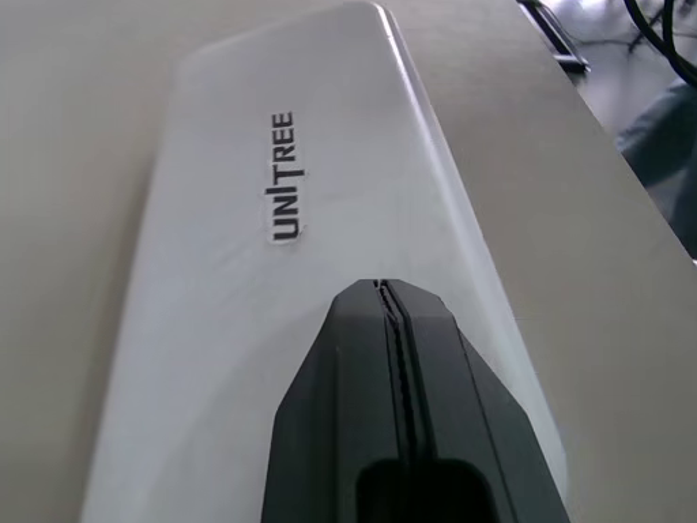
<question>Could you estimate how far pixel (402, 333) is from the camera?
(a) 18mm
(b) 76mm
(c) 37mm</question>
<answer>b</answer>
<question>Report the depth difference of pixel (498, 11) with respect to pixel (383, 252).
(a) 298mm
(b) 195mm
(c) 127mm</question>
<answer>b</answer>
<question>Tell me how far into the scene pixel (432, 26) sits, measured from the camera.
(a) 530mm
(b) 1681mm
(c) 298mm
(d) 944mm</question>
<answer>c</answer>
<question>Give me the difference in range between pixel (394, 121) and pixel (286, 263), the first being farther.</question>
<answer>30mm</answer>
